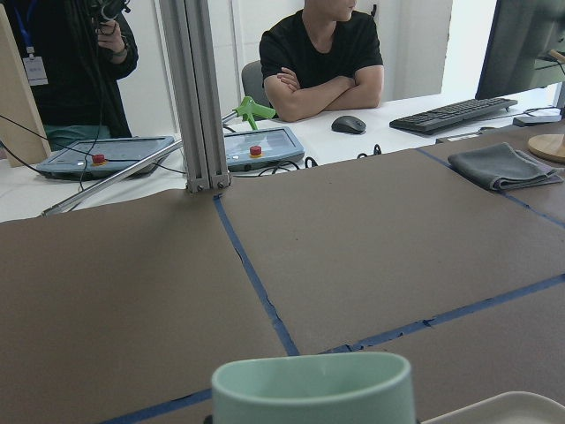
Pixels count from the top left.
Which is nearer to the camera, would you say: point [330, 29] or point [280, 220]? -> point [280, 220]
What's the z-distance of point [178, 41] from the camera in cm? Round it. Just the number. -> 54
Taking point [418, 407] as the reference, how far behind it is point [435, 271] in depth in cm? Round it. Just the number. -> 14
Which is the more faraway one, point [535, 194] or point [273, 165]? -> point [273, 165]
How long would a straight line from point [280, 220] to point [273, 165] be in cm? Round it. Just the number. -> 46
Can you measure point [418, 407] to point [535, 194] in cm? Round it. Just the number. -> 43
